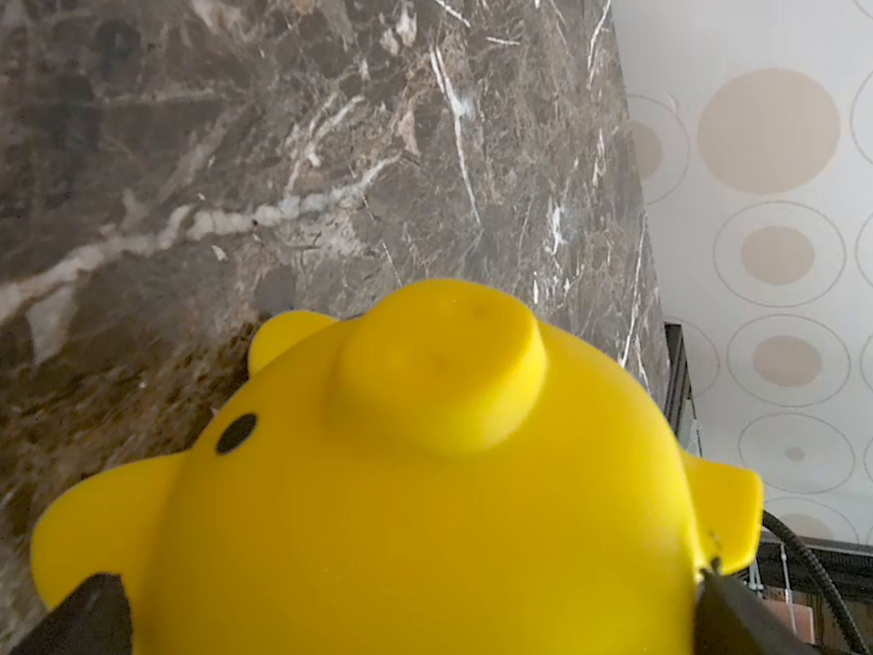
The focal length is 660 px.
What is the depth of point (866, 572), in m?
0.689
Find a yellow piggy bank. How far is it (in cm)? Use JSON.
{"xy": [412, 557], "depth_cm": 8.0}
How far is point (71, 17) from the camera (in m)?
0.125
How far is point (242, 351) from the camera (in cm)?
15.7
